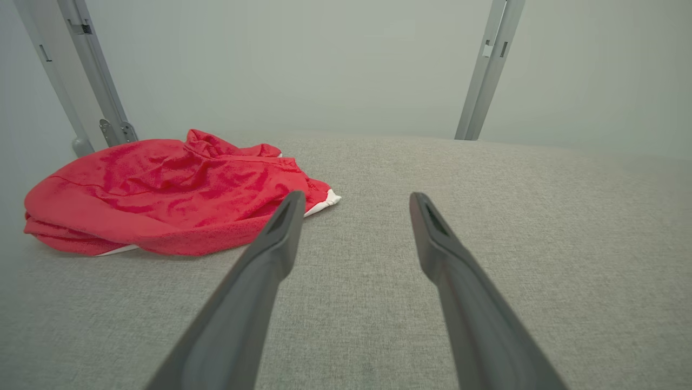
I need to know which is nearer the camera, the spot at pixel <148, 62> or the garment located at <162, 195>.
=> The garment located at <162, 195>.
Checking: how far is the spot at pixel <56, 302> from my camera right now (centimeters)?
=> 18.4 centimeters.
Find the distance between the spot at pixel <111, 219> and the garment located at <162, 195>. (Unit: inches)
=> 2.4 inches.
